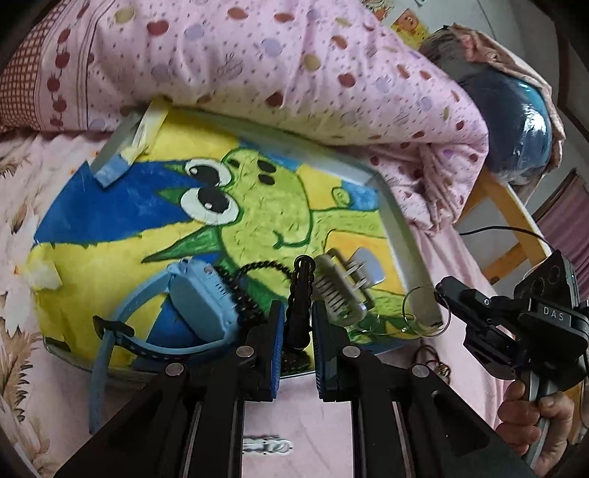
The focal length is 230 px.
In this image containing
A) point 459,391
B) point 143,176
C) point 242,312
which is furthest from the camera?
point 459,391

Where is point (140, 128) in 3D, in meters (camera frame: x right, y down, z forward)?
(-0.152, -0.112, 0.171)

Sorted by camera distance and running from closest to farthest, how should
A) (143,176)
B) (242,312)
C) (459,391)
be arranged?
(242,312)
(143,176)
(459,391)

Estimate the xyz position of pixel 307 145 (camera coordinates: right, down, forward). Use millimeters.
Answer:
(17, -121, 279)

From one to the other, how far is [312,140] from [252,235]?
157 mm

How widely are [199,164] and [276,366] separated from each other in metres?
0.208

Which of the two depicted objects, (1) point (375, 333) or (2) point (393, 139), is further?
(2) point (393, 139)

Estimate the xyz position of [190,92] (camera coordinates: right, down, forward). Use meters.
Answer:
(-0.093, -0.134, 0.160)

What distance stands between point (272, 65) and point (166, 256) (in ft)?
0.589

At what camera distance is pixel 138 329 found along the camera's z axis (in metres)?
0.110

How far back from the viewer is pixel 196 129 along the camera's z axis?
217 millimetres

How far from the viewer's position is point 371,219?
30.5 cm

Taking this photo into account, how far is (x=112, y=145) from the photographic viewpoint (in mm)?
143

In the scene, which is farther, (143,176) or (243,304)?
(143,176)

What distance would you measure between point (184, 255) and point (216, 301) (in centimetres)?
6.5

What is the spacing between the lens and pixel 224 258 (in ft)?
0.559

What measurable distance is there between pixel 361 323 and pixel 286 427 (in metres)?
0.115

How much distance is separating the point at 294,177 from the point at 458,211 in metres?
0.327

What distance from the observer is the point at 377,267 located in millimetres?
178

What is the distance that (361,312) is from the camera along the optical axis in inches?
6.39

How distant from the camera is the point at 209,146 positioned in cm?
22.6

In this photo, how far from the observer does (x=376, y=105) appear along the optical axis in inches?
7.93

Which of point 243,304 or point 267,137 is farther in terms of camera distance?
point 267,137
